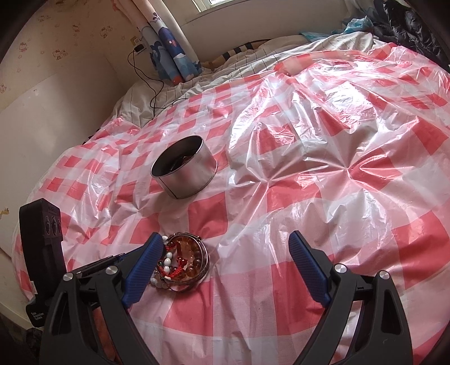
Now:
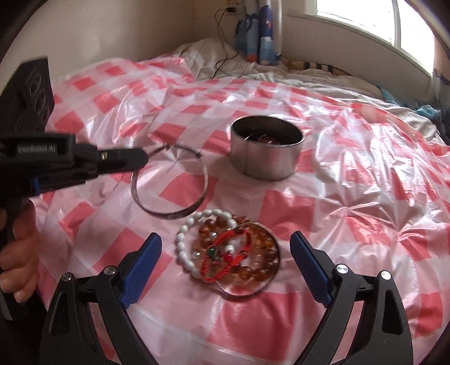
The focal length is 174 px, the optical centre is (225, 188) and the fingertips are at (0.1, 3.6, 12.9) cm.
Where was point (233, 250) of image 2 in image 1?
[169, 260]
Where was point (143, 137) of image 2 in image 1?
[112, 204]
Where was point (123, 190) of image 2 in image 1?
[110, 249]
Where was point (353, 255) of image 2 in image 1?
[263, 228]
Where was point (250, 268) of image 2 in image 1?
[184, 269]
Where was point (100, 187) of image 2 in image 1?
[98, 255]
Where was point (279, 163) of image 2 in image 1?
[194, 176]
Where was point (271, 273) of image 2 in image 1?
[199, 267]
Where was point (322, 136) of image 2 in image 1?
[237, 122]
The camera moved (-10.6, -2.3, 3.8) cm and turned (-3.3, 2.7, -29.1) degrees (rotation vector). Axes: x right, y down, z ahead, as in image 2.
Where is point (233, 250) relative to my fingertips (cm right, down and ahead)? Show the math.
Same point in image 1: (169, 260)
Lens distortion: too large to triangulate
Depth by eye: about 13.7 cm
Right of the camera: about 0.7 cm
Down from the camera: about 5.1 cm
Offset = (right, down, depth) - fingertips = (0.7, 5.1, 13.7) - (0.1, 3.6, 12.9) = (0.6, 1.5, 0.8) cm
Between the fingers? maybe
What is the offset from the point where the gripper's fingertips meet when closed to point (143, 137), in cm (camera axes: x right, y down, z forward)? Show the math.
Same point in image 1: (112, 204)
Lens distortion: too large to triangulate
Depth by eye: about 29.6 cm
Right of the camera: about -15.9 cm
Down from the camera: about -9.9 cm
Offset = (right, down, depth) - fingertips = (-15.9, -9.9, 29.6) - (0.1, 3.6, 12.9) = (-16.0, -13.5, 16.7) cm
Between the fingers? no
